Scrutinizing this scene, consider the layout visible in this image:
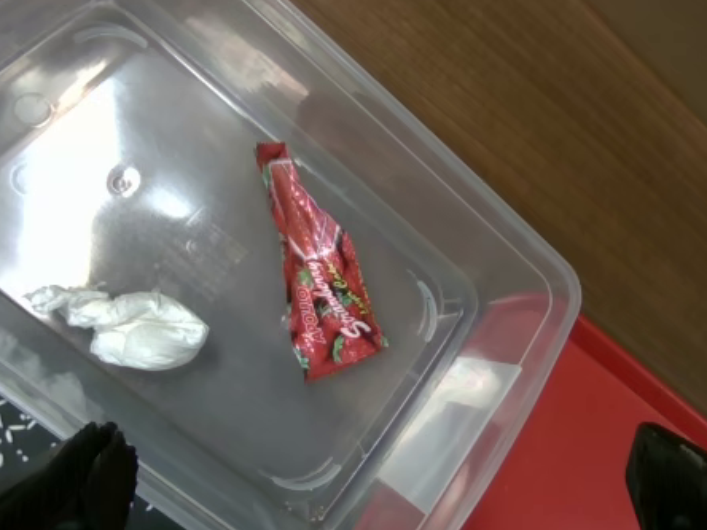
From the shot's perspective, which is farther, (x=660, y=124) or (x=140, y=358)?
(x=660, y=124)

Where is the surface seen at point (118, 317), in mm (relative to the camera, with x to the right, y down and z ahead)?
(-113, 25, 255)

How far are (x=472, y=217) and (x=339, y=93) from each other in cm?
8.8

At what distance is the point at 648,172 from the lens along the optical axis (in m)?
0.405

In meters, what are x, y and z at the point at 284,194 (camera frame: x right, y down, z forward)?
(-0.038, -0.039, 0.293)

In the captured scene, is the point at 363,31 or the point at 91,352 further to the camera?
the point at 363,31

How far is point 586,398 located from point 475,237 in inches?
6.46

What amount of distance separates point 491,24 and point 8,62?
0.316m

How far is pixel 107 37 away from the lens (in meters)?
0.304

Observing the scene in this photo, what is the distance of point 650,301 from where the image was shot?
0.383 m

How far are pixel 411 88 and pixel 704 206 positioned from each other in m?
0.271

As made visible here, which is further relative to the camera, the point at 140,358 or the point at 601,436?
the point at 601,436

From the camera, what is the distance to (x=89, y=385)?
0.848ft

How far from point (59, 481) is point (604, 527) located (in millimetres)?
362

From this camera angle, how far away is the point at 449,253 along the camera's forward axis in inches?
12.28

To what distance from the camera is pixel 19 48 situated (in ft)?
0.951

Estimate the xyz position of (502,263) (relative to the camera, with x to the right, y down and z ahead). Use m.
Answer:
(0.079, -0.001, 0.268)

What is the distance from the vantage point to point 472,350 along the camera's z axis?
0.972ft

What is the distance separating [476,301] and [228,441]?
167 millimetres

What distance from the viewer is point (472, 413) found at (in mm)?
247

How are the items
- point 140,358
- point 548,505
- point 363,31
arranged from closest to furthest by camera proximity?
point 140,358 < point 548,505 < point 363,31

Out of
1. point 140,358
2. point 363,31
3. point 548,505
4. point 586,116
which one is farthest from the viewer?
point 586,116

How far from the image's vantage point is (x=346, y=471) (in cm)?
29.6
